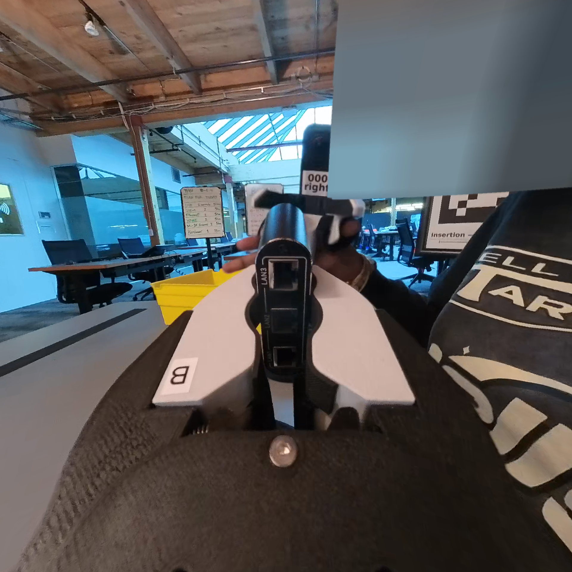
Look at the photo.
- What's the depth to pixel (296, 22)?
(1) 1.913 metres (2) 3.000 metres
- (2) 3.000 metres
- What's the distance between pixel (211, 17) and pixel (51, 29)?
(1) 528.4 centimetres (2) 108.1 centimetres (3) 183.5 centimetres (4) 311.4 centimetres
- (3) 183.5 centimetres
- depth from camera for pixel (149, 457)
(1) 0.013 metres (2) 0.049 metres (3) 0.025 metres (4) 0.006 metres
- (2) 0.049 metres
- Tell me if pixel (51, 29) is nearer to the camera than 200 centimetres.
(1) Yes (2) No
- (2) No
